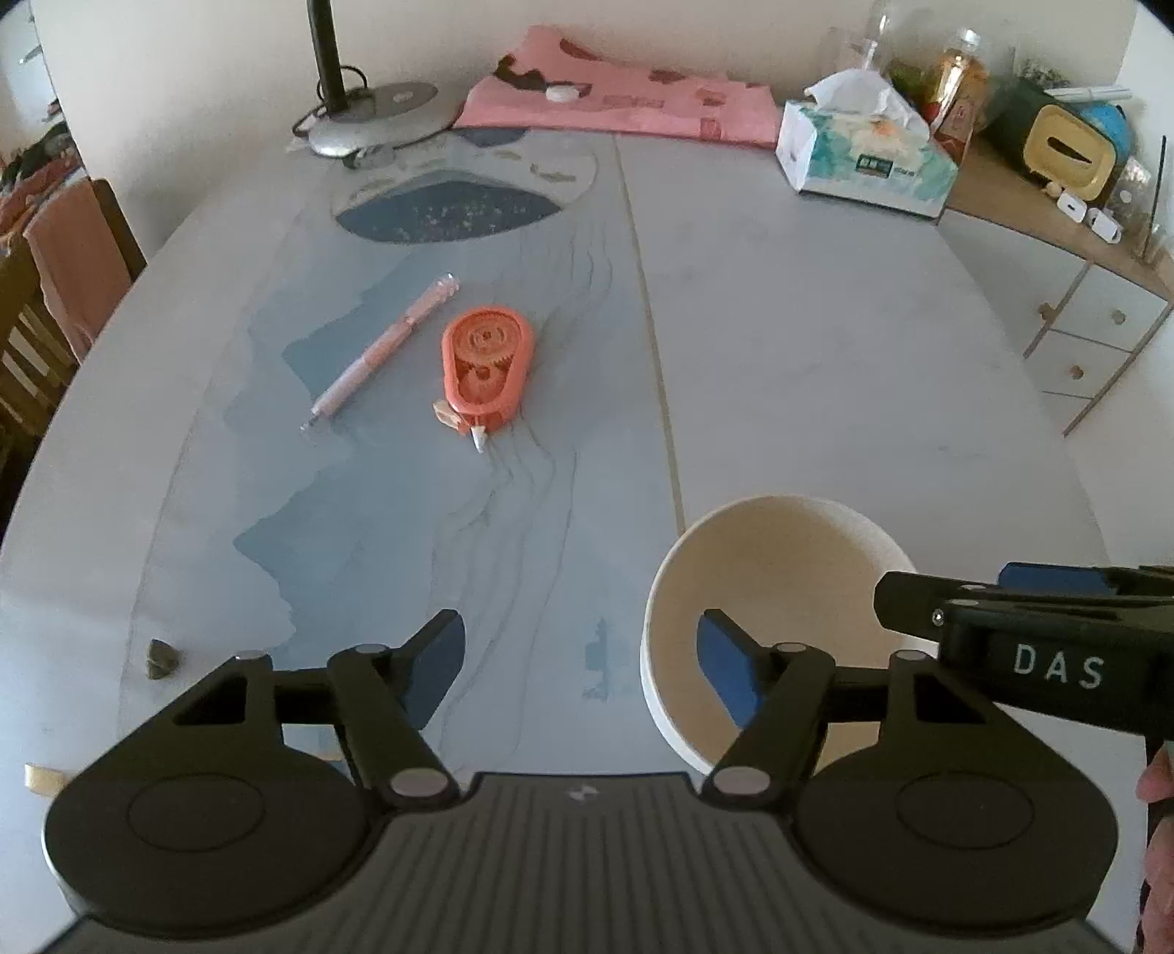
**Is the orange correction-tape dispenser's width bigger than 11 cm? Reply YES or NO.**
NO

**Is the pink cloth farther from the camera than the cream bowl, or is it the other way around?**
pink cloth

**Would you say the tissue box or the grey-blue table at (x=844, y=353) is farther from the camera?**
tissue box

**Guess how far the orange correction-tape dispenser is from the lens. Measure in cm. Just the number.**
28.5

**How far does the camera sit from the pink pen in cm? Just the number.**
30.2

